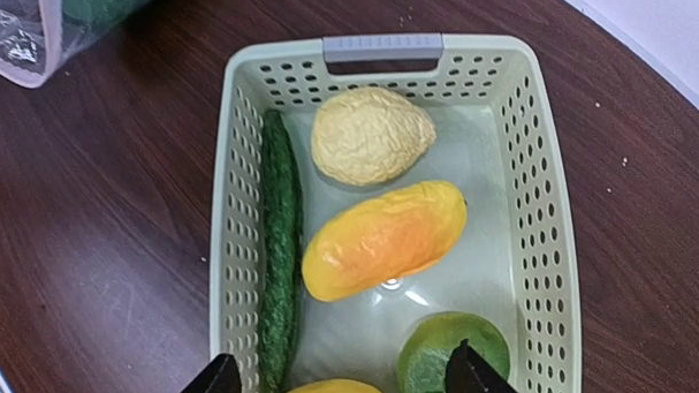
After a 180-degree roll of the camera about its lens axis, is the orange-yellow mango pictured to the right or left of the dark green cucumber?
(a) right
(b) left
b
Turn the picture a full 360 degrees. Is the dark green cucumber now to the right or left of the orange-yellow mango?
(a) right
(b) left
b
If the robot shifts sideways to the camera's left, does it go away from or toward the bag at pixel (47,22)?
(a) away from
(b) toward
b
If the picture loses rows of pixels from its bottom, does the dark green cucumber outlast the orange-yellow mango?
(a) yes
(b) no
a
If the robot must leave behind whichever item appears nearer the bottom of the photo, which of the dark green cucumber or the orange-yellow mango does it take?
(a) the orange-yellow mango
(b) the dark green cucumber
b
